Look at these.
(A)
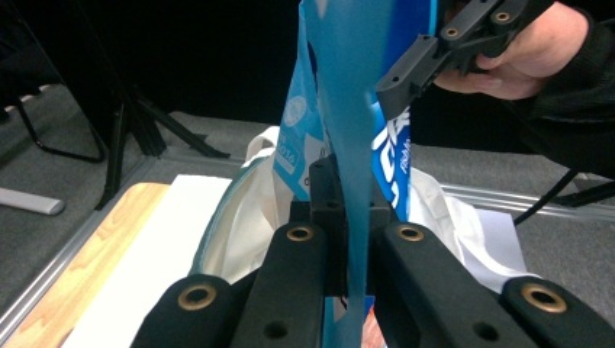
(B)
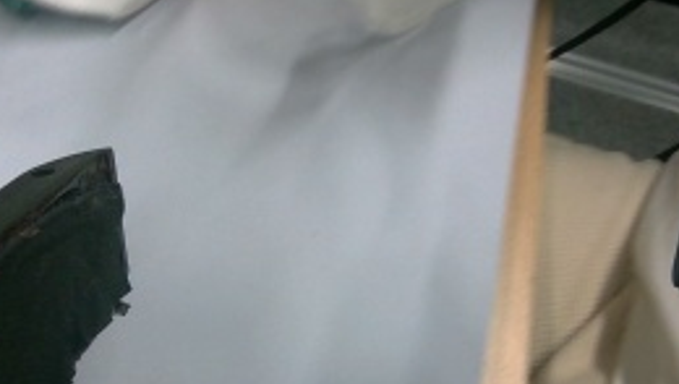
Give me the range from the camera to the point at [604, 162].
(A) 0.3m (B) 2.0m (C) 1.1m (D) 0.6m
(A)
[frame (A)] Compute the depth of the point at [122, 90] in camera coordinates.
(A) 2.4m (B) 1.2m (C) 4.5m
(B)
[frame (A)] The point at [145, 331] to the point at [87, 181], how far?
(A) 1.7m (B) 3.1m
(A)
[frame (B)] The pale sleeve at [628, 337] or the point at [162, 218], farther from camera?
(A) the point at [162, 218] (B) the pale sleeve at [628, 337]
(B)
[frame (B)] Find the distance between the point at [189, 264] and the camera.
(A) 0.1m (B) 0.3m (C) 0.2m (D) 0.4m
(C)
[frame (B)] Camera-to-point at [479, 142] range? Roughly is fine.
0.2m
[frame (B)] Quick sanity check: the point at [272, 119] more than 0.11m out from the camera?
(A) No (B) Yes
(B)
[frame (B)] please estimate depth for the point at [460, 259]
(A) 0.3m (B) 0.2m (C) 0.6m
(B)
